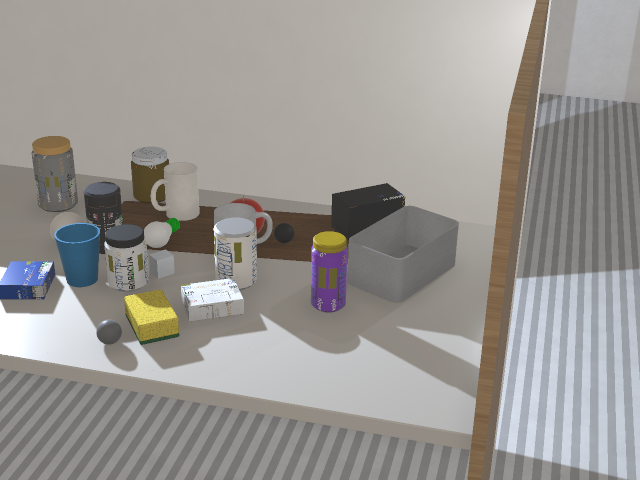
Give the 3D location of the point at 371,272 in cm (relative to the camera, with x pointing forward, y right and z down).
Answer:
(168.0, 8.9, 5.6)

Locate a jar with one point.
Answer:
(148, 173)

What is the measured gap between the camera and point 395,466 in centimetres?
248.0

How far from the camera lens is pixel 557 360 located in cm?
292.0

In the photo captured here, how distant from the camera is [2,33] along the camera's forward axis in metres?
2.345

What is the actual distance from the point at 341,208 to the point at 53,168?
0.578 meters

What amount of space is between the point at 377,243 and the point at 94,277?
0.511 m

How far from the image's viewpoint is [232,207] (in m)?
1.806

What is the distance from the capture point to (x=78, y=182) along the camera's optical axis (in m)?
2.106

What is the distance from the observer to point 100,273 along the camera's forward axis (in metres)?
1.750

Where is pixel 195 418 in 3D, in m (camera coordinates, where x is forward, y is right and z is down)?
(2.641, -0.339, 0.487)

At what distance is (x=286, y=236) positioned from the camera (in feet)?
6.036

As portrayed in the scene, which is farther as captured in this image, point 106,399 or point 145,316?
point 106,399

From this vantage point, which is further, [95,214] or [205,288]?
[95,214]

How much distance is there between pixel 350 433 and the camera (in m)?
2.595

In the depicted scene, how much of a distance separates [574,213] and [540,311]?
0.803m

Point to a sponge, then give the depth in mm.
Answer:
(151,317), 1550 mm

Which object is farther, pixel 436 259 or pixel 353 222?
pixel 353 222

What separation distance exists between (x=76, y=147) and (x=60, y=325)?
94.0 centimetres
